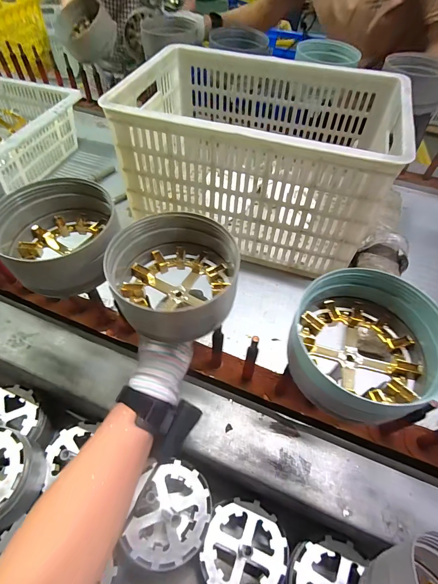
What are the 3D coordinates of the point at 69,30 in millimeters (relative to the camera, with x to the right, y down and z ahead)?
(-388, -680, 822)

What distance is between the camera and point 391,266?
23.58 inches

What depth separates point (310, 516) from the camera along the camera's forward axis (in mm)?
499

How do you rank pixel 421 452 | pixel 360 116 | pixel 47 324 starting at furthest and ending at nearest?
pixel 360 116, pixel 47 324, pixel 421 452

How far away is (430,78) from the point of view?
660 millimetres

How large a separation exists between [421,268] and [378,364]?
0.49 m

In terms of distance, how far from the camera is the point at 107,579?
447 millimetres

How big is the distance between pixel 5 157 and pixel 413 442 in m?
0.92

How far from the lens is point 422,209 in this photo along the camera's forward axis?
75.0 cm

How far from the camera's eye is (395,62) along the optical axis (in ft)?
2.20

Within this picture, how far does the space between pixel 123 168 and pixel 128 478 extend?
0.50 meters

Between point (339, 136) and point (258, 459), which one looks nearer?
point (258, 459)

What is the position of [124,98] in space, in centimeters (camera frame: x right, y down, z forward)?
(-16.0, -32.5, 53.3)

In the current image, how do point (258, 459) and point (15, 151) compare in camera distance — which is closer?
point (258, 459)

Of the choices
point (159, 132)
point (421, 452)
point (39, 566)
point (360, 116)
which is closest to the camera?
point (39, 566)

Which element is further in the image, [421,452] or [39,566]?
[421,452]

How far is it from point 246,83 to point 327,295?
0.55 metres

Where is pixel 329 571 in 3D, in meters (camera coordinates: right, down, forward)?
(0.160, 0.405, 0.458)

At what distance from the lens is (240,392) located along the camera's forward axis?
0.49 metres

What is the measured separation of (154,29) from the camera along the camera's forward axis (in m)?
0.76

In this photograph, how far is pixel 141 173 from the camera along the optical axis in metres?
0.58

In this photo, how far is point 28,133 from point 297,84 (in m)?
0.59

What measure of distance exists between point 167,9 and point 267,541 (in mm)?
1290
